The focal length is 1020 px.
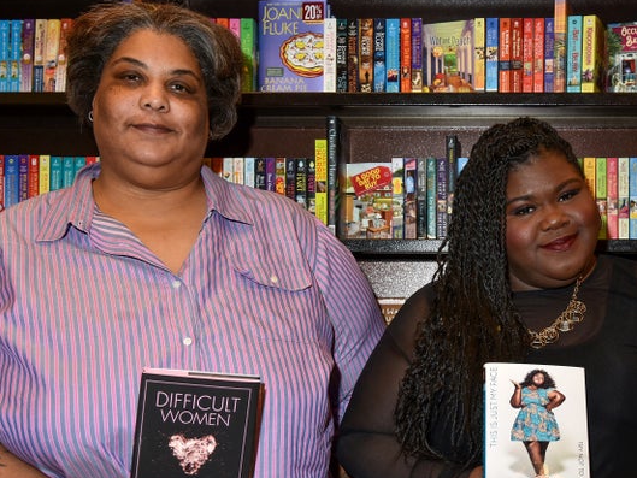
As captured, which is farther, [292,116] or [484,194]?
[292,116]

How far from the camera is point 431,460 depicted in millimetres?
1861

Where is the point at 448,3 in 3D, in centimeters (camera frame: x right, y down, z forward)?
(40, -73, 316)

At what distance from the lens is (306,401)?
1768mm

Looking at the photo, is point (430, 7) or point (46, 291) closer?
point (46, 291)

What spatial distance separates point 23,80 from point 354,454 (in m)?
1.69

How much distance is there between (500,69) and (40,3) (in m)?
1.48

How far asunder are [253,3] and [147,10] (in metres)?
1.34

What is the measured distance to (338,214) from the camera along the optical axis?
9.56ft

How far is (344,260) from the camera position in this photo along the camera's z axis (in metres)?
2.02

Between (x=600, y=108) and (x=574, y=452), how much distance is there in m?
1.45

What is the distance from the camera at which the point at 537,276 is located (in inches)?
75.5

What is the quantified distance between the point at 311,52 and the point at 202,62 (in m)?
1.01

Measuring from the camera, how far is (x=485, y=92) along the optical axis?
2.82m

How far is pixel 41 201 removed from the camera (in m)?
1.88

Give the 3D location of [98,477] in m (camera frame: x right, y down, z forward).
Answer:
(-0.36, 0.39, 1.68)

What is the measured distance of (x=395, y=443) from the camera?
189 centimetres

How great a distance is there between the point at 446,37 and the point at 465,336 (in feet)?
4.24

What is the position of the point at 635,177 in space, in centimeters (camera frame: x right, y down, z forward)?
(91, -18, 290)

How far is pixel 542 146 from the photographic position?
194cm
